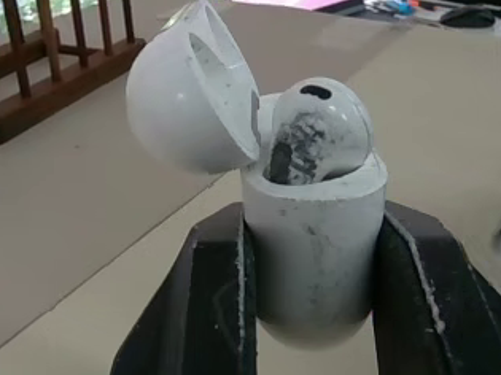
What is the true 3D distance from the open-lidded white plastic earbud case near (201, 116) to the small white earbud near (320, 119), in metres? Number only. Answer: 0.016
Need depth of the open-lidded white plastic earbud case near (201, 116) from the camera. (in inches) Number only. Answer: 3.1
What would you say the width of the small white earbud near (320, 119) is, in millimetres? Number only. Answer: 13
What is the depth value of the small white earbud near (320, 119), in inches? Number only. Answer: 3.3
